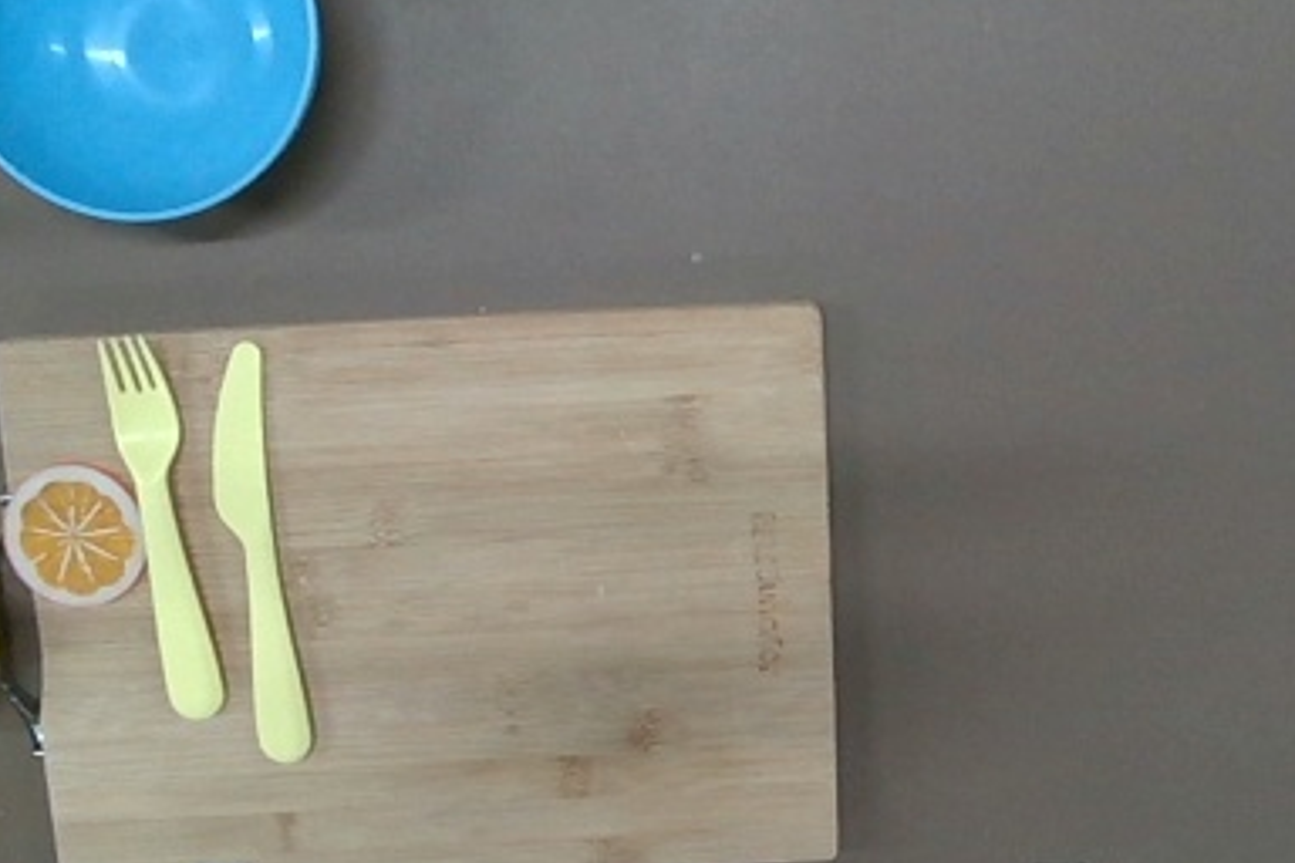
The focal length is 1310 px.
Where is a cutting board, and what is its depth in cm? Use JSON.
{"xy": [558, 520], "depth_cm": 53.1}
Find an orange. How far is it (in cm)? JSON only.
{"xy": [69, 520], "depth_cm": 52.2}
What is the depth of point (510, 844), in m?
0.550
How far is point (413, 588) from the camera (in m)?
0.533
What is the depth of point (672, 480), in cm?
53.0
